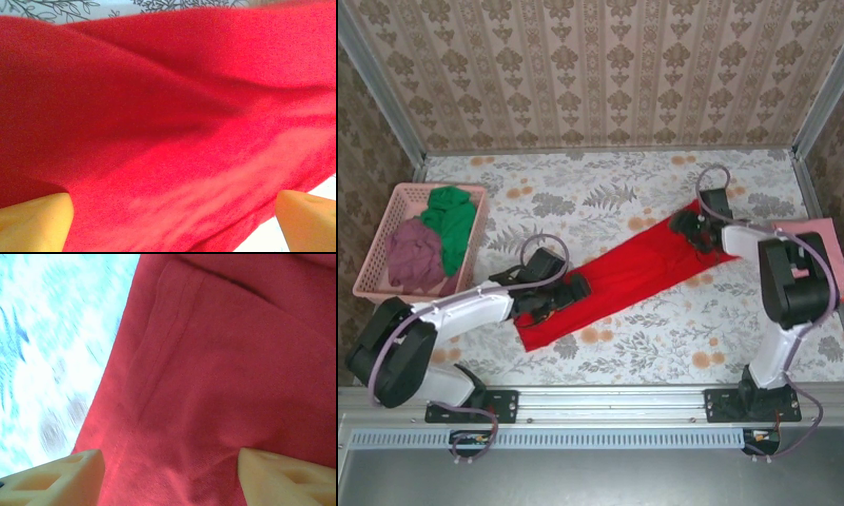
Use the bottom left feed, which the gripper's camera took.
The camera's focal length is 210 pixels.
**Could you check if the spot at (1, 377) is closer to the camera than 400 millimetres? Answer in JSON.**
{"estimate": true}

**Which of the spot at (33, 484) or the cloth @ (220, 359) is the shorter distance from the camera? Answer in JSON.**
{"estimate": "spot at (33, 484)"}

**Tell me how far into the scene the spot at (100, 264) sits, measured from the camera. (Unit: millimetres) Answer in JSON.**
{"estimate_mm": 139}

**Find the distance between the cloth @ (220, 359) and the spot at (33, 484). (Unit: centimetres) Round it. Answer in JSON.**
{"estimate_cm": 9}

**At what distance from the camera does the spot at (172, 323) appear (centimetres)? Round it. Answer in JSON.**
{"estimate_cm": 11}

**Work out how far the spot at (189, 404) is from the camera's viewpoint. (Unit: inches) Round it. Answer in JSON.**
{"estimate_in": 4}

